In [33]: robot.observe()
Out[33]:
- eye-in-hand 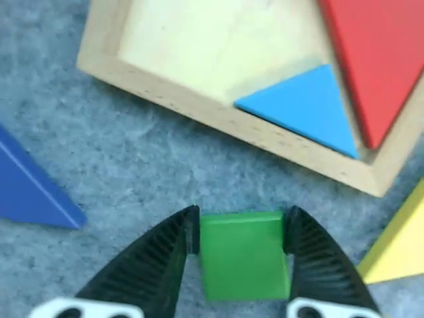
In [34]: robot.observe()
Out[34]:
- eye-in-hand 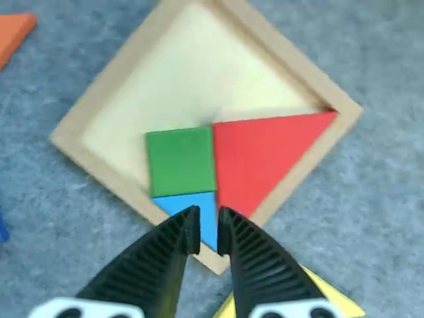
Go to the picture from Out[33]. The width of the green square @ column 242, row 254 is 3.3 cm.
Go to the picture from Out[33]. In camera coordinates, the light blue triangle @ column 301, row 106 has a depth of 10.1 cm.
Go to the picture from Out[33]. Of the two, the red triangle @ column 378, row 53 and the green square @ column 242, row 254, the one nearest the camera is the red triangle.
